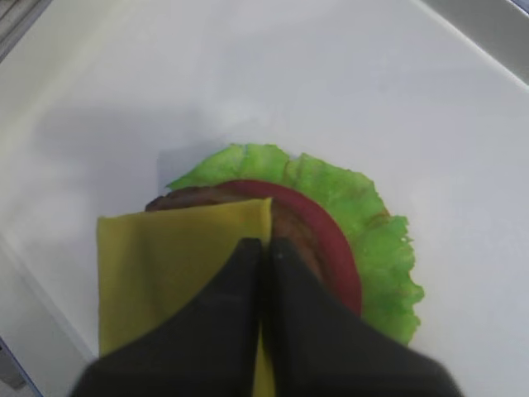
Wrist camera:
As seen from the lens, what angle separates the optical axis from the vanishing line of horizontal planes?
77 degrees

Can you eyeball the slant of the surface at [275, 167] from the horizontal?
11 degrees

